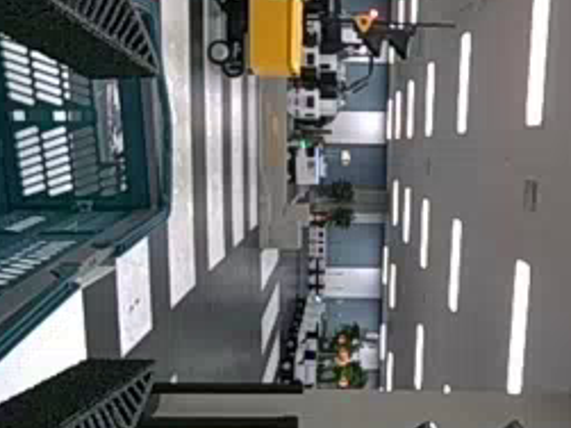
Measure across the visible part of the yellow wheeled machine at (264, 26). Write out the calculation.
True size ≈ 60.9 cm
Opposite edges: (226, 25), (301, 27)
Size in the image = √((301 − 226)² + (27 − 25)²) = 75 px
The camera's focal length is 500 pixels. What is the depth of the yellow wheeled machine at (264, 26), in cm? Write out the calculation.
Depth = focal length × true size ÷ size in the image = 500 × 60.9 ÷ 75 = 406.0 cm
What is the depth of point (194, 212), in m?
3.65
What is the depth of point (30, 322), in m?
0.27
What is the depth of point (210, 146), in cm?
405.6
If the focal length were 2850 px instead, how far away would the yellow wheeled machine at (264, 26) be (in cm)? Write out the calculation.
Depth = focal length × true size ÷ size in the image = 2850 × 60.9 ÷ 75 = 2314.2 cm
